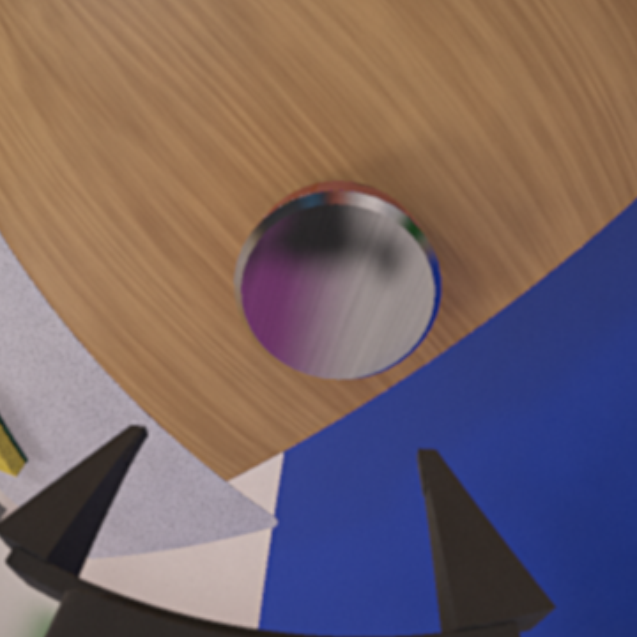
the can at <338, 282> sideways distance from gripper: 1.7 cm right
the point at <184, 144> offset from the jaw tips along pointing direction: 9.0 cm
move to the point at <176, 220> in tool frame: 6.4 cm left / 4.7 cm up / 9.2 cm forward
the can at <338, 282> depth along approach from the jaw tips: 6.0 cm
the point at <184, 144> offset from gripper (L/R): 5.6 cm left
the can at <338, 282> vertical alignment error from the gripper's centerline, hand camera: 2.8 cm up
